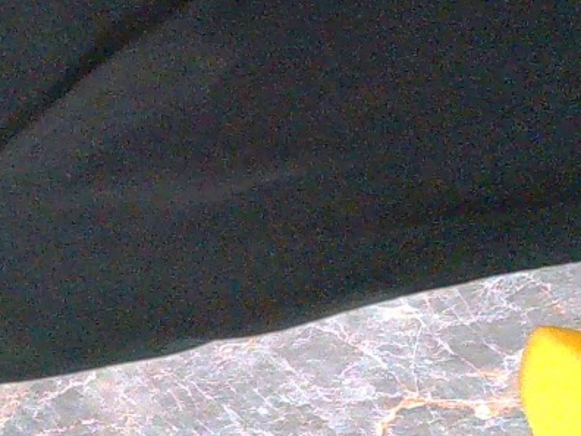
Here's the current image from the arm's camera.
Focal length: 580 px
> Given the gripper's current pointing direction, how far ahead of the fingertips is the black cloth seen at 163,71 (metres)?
0.122 metres
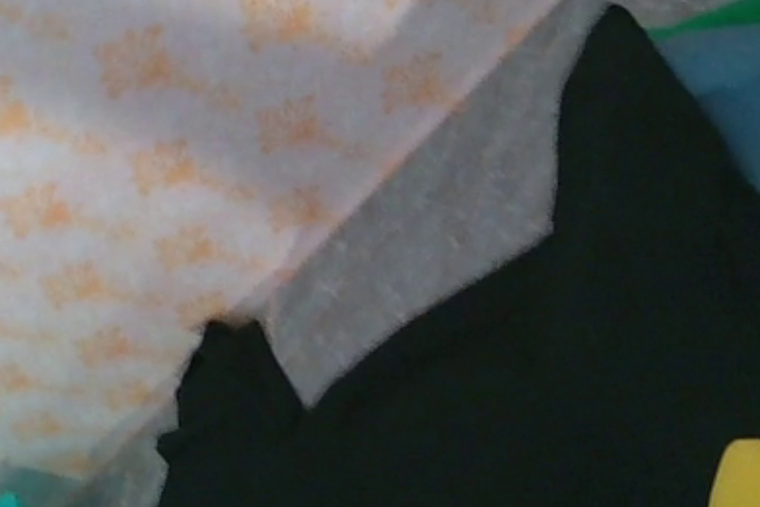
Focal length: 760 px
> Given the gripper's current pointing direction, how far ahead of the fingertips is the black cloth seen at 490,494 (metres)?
0.247 metres
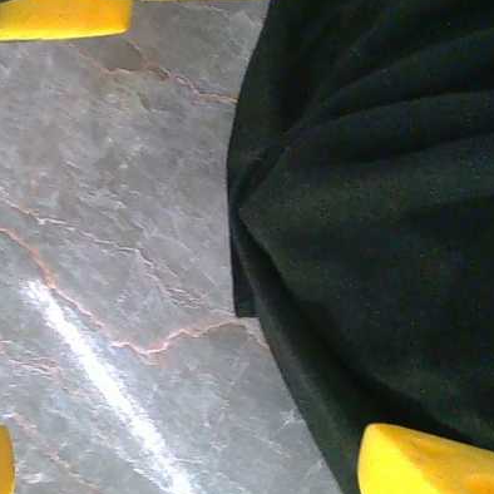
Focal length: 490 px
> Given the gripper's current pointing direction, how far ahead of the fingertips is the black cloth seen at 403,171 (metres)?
0.025 metres
